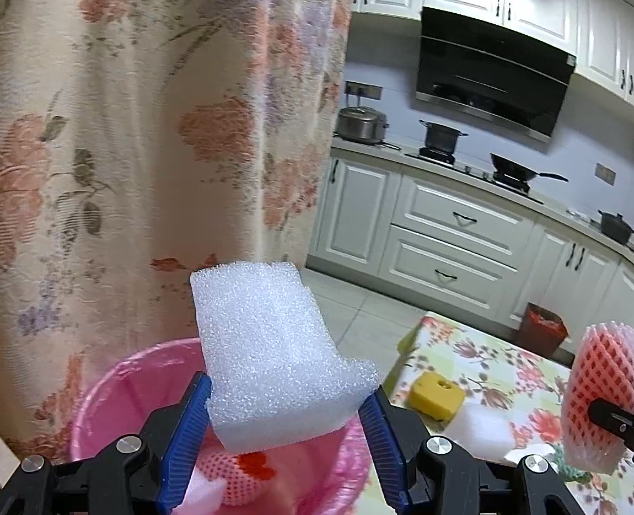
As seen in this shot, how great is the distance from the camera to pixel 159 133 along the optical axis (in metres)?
0.269

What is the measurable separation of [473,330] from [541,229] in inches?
49.12

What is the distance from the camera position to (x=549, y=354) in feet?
4.575

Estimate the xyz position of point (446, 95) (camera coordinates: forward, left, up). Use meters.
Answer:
(1.821, -0.807, 1.010)

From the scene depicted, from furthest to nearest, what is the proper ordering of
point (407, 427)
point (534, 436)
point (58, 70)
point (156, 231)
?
1. point (534, 436)
2. point (156, 231)
3. point (58, 70)
4. point (407, 427)

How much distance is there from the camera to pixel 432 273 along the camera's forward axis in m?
1.758

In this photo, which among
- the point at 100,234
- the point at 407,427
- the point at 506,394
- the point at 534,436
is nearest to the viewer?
the point at 407,427

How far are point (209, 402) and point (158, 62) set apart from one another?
0.278 m

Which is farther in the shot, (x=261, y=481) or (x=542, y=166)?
(x=542, y=166)

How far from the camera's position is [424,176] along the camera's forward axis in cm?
162.8

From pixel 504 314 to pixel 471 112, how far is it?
121.3cm

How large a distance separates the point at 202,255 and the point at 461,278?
162.5cm

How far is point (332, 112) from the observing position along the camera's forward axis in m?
0.587

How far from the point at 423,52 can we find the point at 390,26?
0.278m

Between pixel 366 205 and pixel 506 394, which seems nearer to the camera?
pixel 506 394

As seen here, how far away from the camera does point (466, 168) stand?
5.410 feet

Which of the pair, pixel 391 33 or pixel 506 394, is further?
pixel 391 33

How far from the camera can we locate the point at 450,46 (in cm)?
155.6

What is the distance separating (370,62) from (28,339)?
2361 millimetres

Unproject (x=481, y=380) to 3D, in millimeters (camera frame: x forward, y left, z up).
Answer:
(455, -256, -179)

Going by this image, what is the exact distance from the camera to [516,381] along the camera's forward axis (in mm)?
460

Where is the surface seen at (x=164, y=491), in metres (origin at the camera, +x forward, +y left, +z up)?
(0.056, 0.033, -0.051)

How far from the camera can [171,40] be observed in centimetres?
23.8
